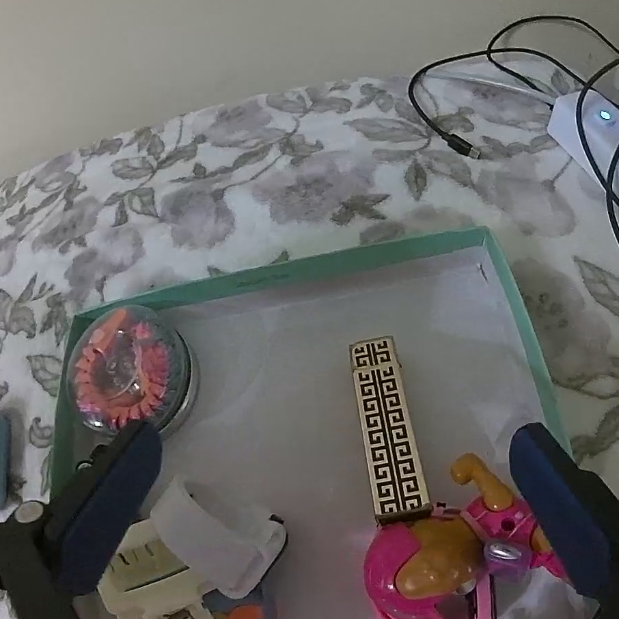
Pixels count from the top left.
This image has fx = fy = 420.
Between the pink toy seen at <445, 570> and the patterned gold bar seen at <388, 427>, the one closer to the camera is the pink toy.
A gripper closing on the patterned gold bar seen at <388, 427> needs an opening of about nineteen millimetres.
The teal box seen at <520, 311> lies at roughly one hundred seventy-three millimetres from the camera.
